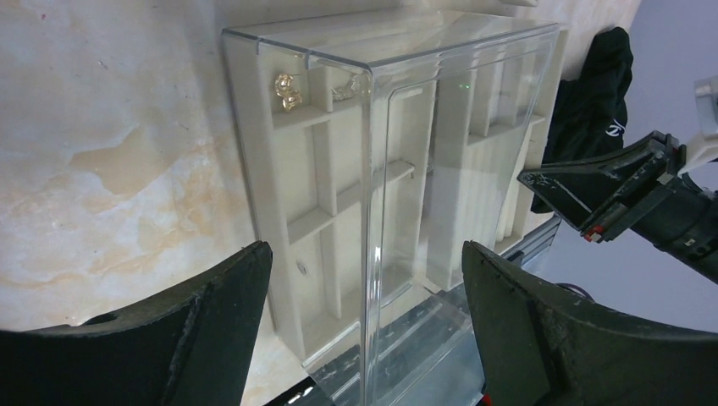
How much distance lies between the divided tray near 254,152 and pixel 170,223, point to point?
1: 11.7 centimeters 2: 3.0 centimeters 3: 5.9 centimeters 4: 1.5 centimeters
3
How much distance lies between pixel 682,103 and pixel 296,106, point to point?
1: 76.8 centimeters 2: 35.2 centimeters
1
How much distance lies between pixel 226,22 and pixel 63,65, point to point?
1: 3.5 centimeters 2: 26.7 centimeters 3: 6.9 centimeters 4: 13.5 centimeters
3
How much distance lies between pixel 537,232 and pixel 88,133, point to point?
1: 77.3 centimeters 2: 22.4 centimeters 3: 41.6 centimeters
1
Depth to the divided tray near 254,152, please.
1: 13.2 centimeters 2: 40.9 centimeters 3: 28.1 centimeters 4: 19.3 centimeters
4
